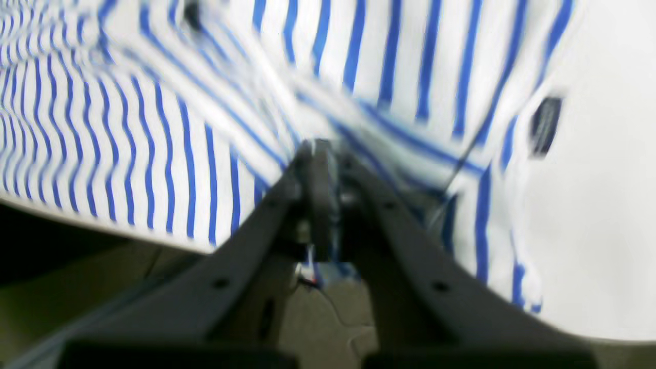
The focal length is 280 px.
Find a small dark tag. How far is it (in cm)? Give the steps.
Position in the image: (546, 125)
Opposite edges: (536, 157), (550, 96)
Size in the image = √((550 − 536)² + (157 − 96)²) = 63 px
Real size ≈ 3.0 cm
Distance from the camera = focal length × real size / size in the image = 280 × 3.0 / 63 = 13.3 cm
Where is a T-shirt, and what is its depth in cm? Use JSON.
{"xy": [154, 138], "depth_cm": 19.0}
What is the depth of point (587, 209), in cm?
15.4
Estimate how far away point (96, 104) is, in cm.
19.7
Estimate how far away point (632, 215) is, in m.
0.149
